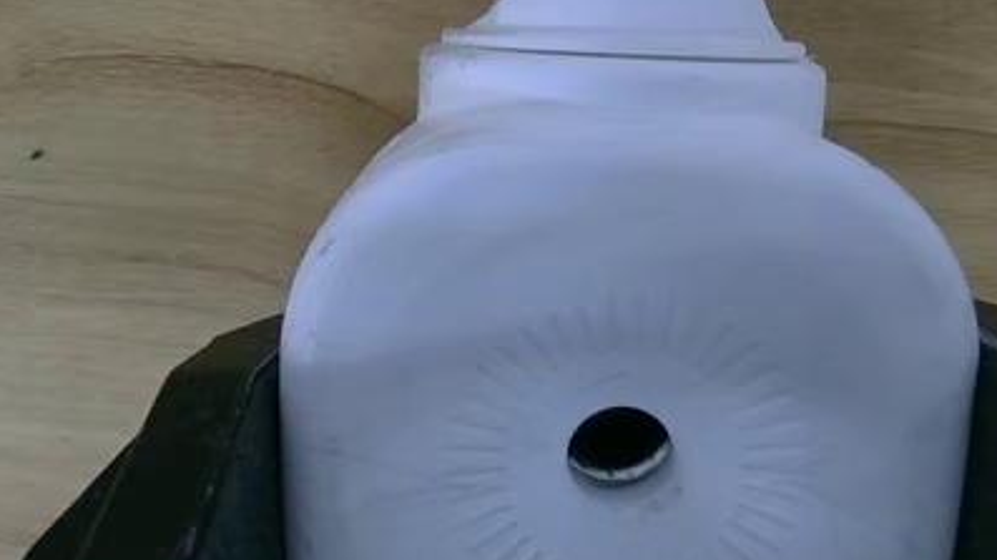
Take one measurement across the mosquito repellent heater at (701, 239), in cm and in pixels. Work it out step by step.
Physical size ≈ 4.9 cm
Opposite edges: (315, 239), (945, 239)
Apparent size = 945 - 315 = 630 px
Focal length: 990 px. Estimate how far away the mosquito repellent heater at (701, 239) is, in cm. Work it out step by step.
Depth = focal length · physical size / apparent size = 990 · 4.9 / 630 = 7.7 cm
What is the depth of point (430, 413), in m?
0.077
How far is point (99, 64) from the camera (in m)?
0.112
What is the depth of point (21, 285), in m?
0.121
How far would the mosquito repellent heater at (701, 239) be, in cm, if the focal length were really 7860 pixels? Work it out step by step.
Depth = focal length · physical size / apparent size = 7860 · 4.9 / 630 = 61.1 cm
